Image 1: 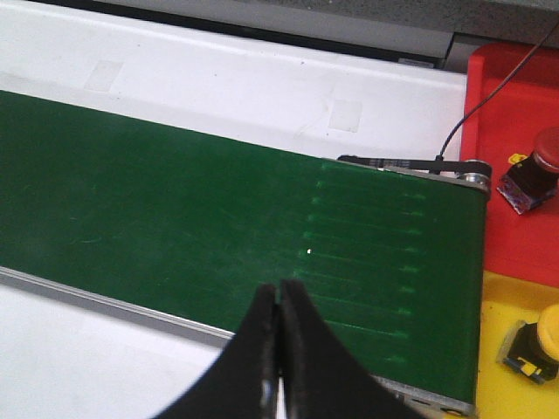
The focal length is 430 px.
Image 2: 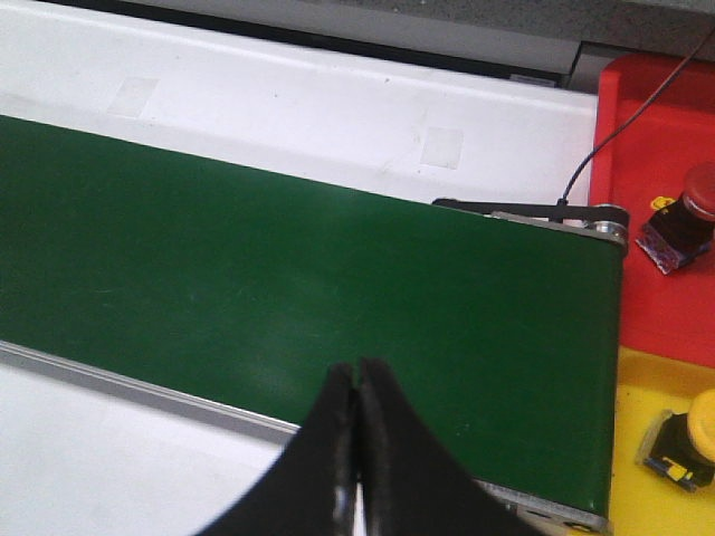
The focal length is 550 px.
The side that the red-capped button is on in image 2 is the right.
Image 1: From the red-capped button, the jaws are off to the left as seen in the photo.
